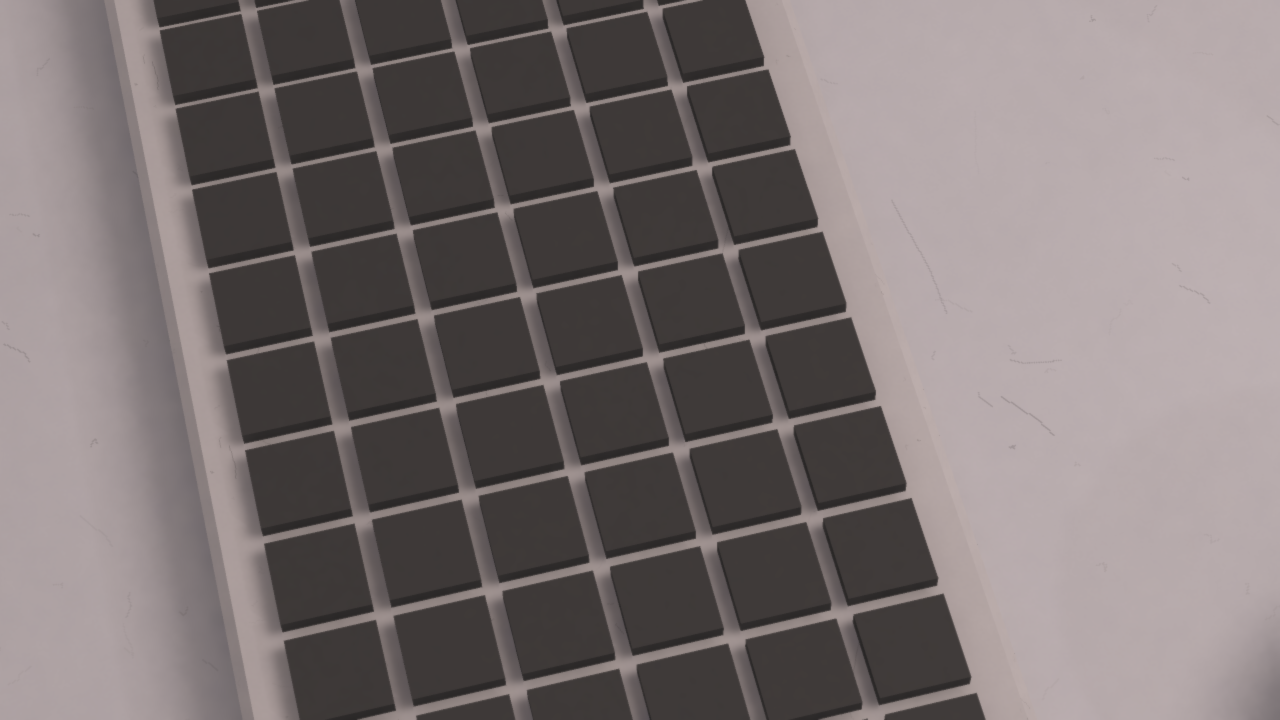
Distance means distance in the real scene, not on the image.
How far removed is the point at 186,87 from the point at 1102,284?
0.177m

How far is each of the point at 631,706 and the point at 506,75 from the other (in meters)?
0.131

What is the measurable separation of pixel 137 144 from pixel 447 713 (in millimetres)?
134

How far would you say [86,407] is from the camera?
534 mm

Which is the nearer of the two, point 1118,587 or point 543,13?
point 1118,587

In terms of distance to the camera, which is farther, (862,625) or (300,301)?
(300,301)

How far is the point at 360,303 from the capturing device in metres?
0.525

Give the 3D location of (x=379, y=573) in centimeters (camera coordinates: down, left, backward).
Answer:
(3.7, 4.5, -50.1)

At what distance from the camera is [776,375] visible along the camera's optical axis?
0.518m

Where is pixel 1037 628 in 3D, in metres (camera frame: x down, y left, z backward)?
(0.047, -0.070, -0.509)

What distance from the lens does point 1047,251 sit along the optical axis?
0.549m

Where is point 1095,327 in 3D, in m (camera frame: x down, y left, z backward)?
(-0.006, -0.085, -0.541)

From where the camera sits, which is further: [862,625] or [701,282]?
[701,282]

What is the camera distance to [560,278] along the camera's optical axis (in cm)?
52.9

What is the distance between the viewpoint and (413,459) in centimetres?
50.9

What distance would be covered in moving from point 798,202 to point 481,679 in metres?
0.111

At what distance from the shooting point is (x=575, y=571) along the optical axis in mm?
501

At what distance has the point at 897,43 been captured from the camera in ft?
1.885

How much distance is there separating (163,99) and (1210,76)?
204 millimetres

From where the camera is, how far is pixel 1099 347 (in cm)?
53.8

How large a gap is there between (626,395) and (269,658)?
7.8cm
